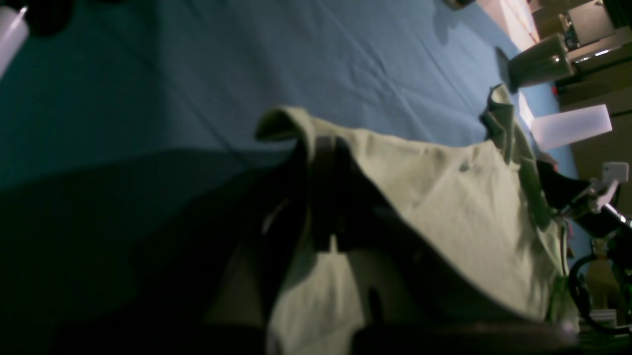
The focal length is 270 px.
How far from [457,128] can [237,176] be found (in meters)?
0.276

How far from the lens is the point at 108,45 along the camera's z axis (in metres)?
0.104

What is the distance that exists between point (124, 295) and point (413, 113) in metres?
0.244

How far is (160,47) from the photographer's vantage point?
0.117m

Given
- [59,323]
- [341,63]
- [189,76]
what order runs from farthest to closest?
[341,63] → [189,76] → [59,323]

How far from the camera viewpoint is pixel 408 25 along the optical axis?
0.288 m

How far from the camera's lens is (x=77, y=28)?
9.9cm

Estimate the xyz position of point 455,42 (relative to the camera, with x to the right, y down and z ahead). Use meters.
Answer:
(0.190, -0.197, 0.379)

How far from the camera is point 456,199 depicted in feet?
0.817

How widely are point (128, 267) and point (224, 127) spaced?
0.069m

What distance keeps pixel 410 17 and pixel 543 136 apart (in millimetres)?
502

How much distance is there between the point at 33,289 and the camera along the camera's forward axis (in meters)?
0.078

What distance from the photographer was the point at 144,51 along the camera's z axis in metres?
0.112

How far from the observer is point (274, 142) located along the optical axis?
14.1 cm

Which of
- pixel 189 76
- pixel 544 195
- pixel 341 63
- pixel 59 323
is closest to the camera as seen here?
pixel 59 323

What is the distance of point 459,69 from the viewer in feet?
1.187

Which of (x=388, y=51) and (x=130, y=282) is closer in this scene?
(x=130, y=282)

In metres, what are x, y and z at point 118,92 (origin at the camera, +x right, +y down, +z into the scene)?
(-0.078, -0.034, 0.103)

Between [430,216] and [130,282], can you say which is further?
[430,216]

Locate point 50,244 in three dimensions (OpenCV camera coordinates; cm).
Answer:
(-8.5, 2.0, 8.3)

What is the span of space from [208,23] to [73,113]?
76 mm

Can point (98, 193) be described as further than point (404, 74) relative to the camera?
No

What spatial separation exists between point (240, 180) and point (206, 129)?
2.8 cm
